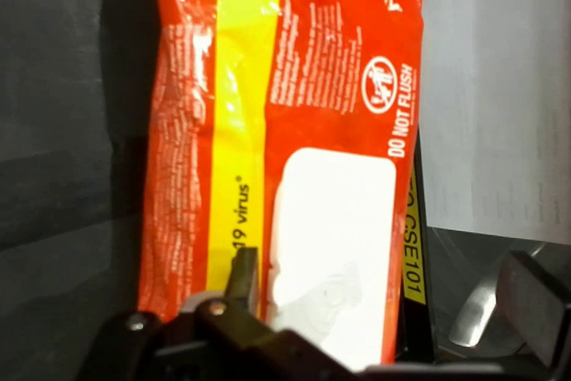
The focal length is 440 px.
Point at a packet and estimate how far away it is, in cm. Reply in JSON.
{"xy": [284, 120], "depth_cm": 17.0}
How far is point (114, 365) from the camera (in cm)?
9.1
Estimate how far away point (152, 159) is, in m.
0.17
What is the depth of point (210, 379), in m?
0.12
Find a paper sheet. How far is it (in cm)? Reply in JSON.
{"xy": [504, 75], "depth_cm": 31.1}
